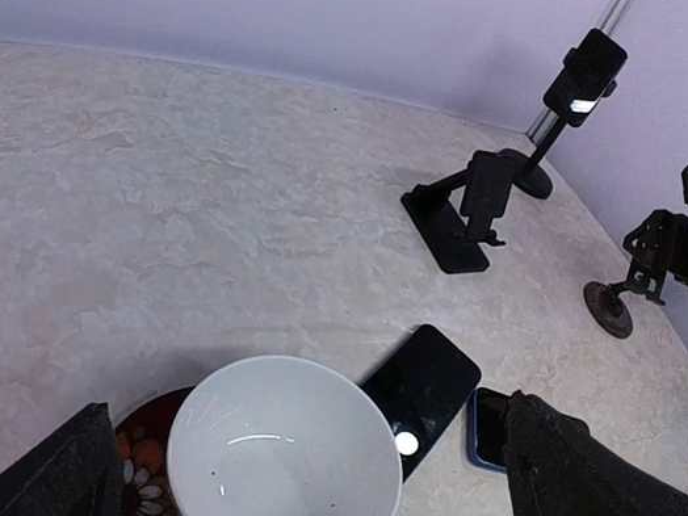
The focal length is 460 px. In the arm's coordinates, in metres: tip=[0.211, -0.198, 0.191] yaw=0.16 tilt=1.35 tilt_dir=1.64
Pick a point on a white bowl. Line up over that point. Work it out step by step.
White bowl: at (276, 436)
Spot straight below the gripper: below the image
Offset right in the image ≈ 0.039 m
Offset up in the image ≈ 0.061 m
Image right, in the arm's axes = (cos(yaw), sin(yaw)) = (cos(0.16), sin(0.16)) = (0.987, 0.159)
Image up, in the arm's axes = (-sin(yaw), cos(yaw)) = (-0.159, 0.987)
Move = offset right · image right + offset up · image up = 0.039 · (0.987, 0.159) + 0.061 · (-0.159, 0.987) = (0.029, 0.066) m
Target = tip + move = (0.211, -0.198) + (0.029, 0.066) = (0.240, -0.132) m
Distance to move = √(0.029² + 0.066²) = 0.072 m
Lined up before the move (within 0.02 m)? 0.072 ≥ 0.02, so no
